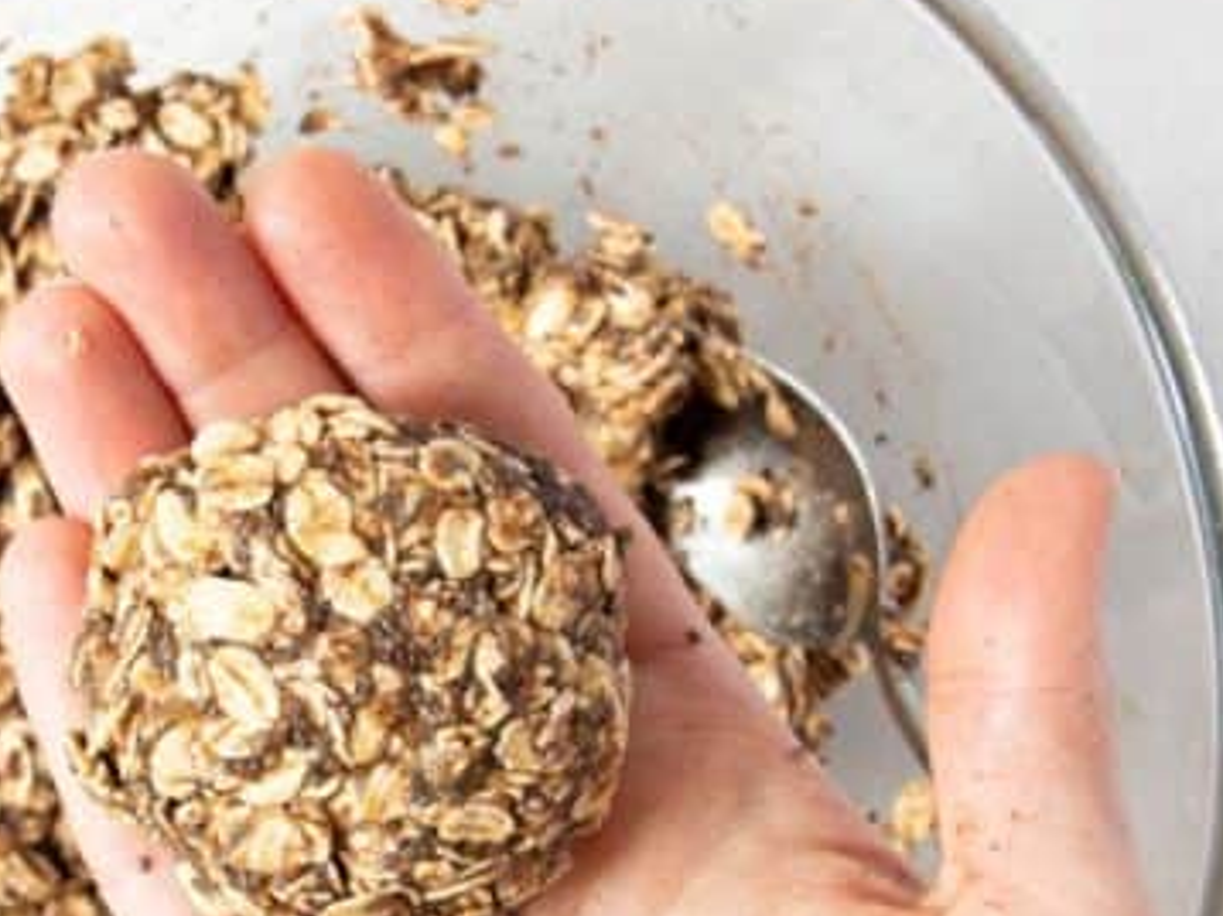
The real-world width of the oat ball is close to 6.1 cm.
